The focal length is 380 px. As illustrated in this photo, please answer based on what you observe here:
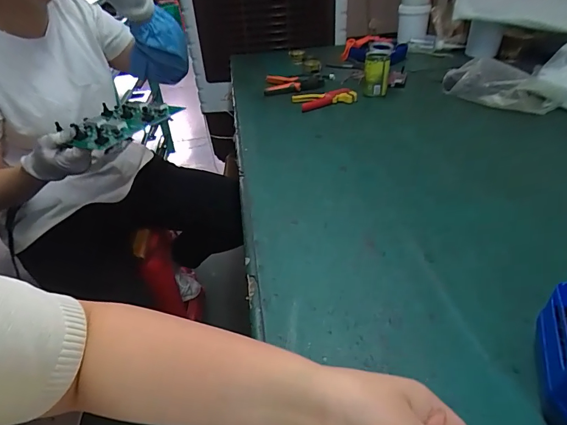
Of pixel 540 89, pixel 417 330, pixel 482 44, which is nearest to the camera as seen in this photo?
pixel 417 330

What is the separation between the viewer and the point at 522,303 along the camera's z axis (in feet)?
1.574

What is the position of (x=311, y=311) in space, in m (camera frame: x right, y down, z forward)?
(0.035, 0.123, 0.481)

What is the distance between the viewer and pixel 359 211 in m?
0.650

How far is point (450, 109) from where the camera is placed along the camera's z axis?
92.7 centimetres

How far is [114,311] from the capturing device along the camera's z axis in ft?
1.073

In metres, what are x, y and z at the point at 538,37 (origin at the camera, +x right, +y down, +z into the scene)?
(0.777, -0.533, 1.178)

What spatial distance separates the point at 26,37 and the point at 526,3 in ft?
4.151

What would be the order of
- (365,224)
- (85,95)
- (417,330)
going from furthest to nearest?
(85,95) > (365,224) > (417,330)

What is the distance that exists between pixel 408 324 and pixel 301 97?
0.757 meters

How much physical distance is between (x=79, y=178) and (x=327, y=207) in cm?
58.3

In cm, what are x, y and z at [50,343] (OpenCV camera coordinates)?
(-16.1, 9.1, 26.5)

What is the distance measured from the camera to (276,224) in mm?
625

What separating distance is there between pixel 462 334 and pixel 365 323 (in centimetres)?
10.8

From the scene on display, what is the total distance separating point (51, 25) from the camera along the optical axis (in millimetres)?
782

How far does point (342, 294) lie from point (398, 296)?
0.230ft

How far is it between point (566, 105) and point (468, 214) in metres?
0.525

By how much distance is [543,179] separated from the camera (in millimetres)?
697

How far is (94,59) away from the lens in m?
0.854

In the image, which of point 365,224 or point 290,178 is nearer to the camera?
point 365,224

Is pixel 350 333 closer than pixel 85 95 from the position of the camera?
Yes

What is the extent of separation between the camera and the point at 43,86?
29.77 inches

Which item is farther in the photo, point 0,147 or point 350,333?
point 0,147
